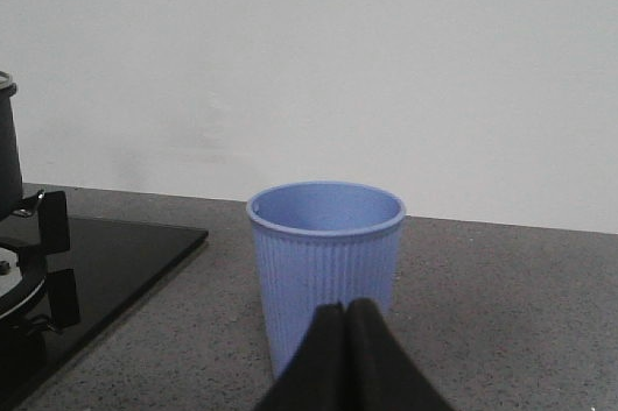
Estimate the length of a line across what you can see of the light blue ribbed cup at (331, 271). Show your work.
True span ≈ 6.8 cm
Edges: (261, 283), (396, 261)
Span in the image = √((396 - 261)² + (283 - 261)²) = 137 px
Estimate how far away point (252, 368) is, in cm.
33.8
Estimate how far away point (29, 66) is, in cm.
62.4
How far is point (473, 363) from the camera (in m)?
0.350
